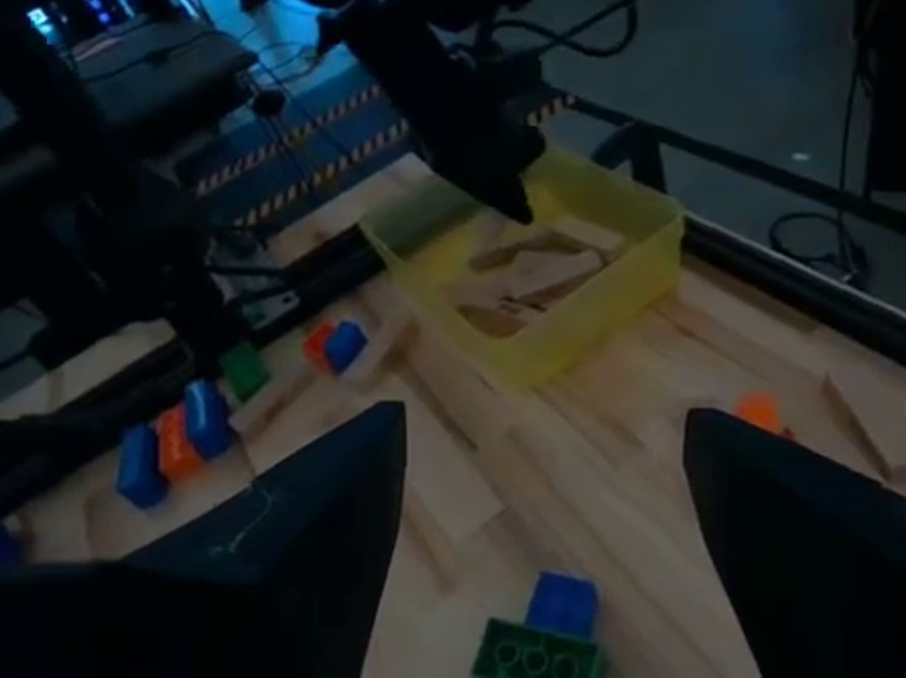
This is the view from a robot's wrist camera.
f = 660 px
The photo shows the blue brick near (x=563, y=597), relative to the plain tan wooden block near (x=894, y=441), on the left.
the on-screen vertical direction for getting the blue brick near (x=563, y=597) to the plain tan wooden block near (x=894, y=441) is up
